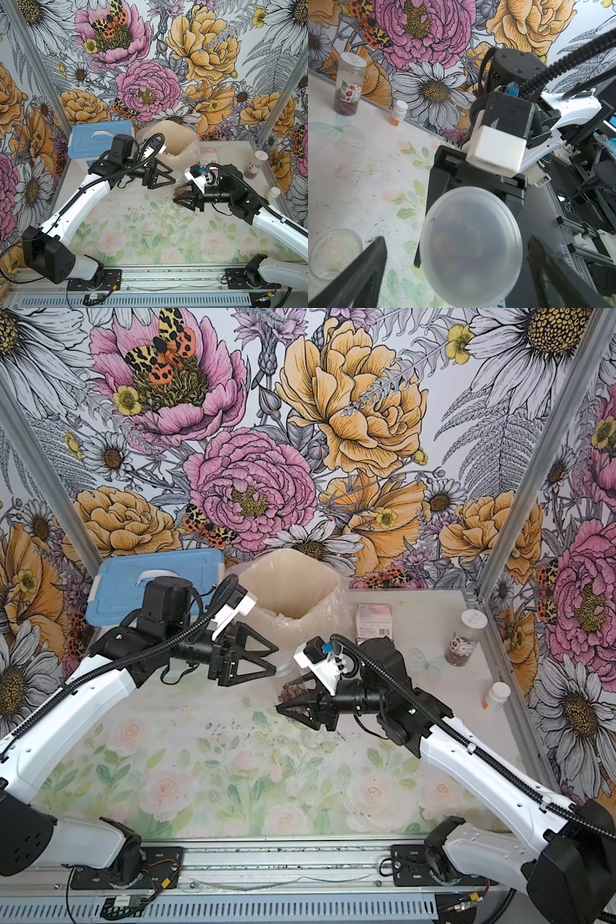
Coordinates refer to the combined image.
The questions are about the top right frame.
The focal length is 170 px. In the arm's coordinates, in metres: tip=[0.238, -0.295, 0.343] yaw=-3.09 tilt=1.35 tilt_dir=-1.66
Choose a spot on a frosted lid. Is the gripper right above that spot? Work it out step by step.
Frosted lid: at (470, 247)
Where the gripper would land: (460, 247)
Error right in the picture ≈ 0.003 m
Error up in the picture ≈ -0.002 m
Picture right, in the arm's axes = (cos(yaw), sin(yaw)) = (cos(-3.09), sin(-3.09)) = (-0.999, -0.052)
Picture up, in the arm's axes = (-sin(yaw), cos(yaw)) = (0.052, -0.999)
Move = error right · picture right + error up · picture up = 0.003 · (-0.999, -0.052) + (-0.002) · (0.052, -0.999) = (-0.003, 0.002) m
Target = tip + move = (0.238, -0.295) + (-0.003, 0.002) = (0.235, -0.293) m
Length of the move = √((-0.003)² + 0.002²) = 0.004 m
Lined up (within 0.02 m)? 0.004 < 0.02, so yes
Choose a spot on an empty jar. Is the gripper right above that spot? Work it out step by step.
Empty jar: at (334, 256)
Where the gripper would land: (460, 247)
Error right in the picture ≈ -0.062 m
Error up in the picture ≈ 0.034 m, after correcting for the viewing angle (in raw pixels, the point is below the landing spot)
Picture right, in the arm's axes = (cos(yaw), sin(yaw)) = (cos(-3.09), sin(-3.09)) = (-0.999, -0.052)
Picture up, in the arm's axes = (-sin(yaw), cos(yaw)) = (0.052, -0.999)
Move = error right · picture right + error up · picture up = -0.062 · (-0.999, -0.052) + 0.034 · (0.052, -0.999) = (0.064, -0.031) m
Target = tip + move = (0.238, -0.295) + (0.064, -0.031) = (0.302, -0.326) m
Length of the move = √(0.064² + (-0.031)²) = 0.071 m
Lined up (within 0.02 m)? 0.071 ≥ 0.02, so no
